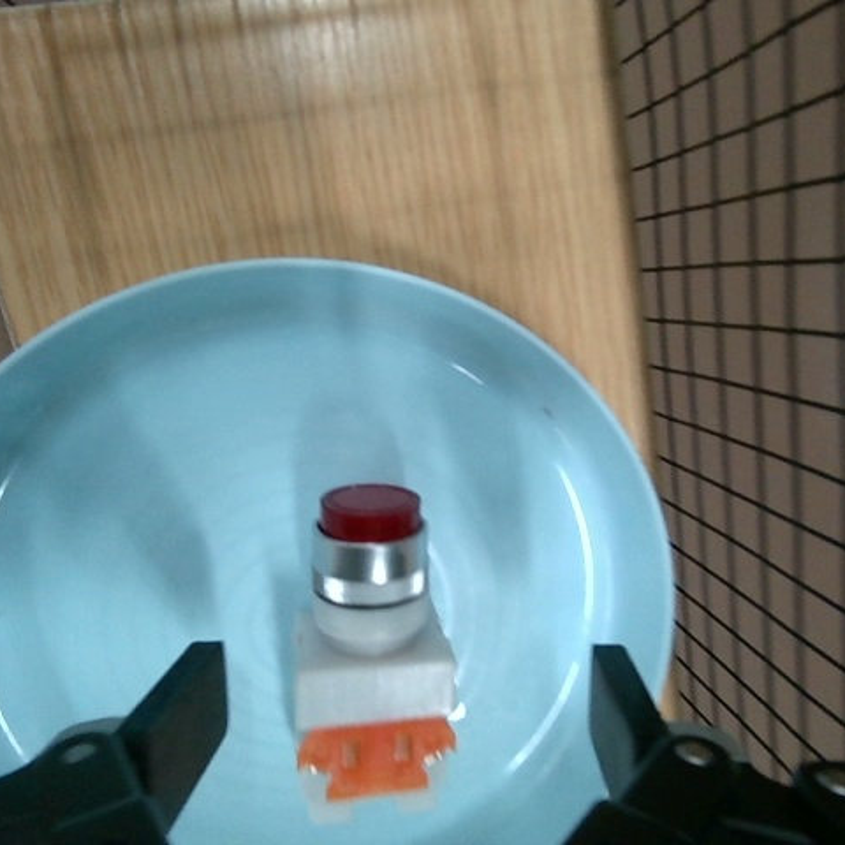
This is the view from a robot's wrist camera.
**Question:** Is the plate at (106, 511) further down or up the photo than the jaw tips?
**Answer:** In the photo, the plate at (106, 511) appears further up.

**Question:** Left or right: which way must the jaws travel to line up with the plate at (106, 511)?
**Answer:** My answer: left.

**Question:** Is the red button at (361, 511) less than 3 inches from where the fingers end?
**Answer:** yes

